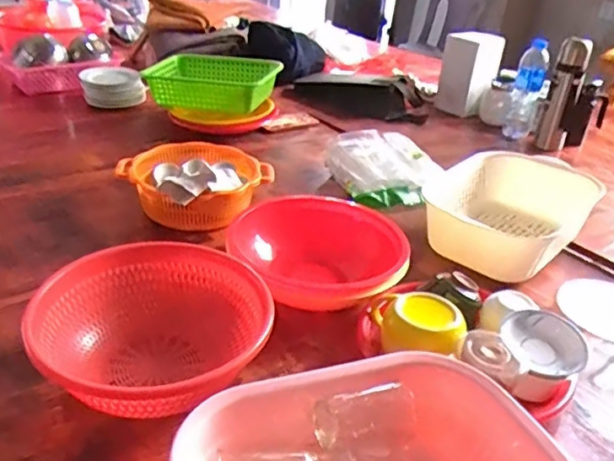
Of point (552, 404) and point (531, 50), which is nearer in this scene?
point (552, 404)

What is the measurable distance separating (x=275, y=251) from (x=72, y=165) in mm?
503

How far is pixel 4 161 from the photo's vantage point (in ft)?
3.91

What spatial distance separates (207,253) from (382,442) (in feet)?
1.09

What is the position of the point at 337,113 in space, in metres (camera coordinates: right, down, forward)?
(0.086, -0.327, 1.620)

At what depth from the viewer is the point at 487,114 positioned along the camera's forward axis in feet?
5.10

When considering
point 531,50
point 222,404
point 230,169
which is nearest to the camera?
point 222,404

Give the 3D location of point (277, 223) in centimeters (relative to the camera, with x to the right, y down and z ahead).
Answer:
(-4.6, -1.1, 88.1)

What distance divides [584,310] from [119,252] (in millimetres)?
652

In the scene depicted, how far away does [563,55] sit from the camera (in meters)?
1.30

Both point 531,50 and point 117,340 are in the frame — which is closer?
point 117,340

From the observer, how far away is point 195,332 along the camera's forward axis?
0.72 m

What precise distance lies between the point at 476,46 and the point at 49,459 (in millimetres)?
1358

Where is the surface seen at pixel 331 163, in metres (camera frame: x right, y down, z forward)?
(0.050, -0.141, 1.214)

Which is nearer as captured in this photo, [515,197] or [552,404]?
[552,404]

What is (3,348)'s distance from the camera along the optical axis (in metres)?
0.65

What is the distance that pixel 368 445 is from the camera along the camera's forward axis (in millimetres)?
518

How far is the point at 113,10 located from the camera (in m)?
2.34

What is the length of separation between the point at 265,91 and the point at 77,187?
50.0 cm

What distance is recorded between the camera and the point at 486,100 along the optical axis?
1558mm

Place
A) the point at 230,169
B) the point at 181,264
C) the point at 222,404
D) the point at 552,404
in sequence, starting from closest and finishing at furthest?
the point at 222,404 < the point at 552,404 < the point at 181,264 < the point at 230,169

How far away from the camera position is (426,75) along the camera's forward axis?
197.1 cm

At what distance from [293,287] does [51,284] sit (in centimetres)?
29.1
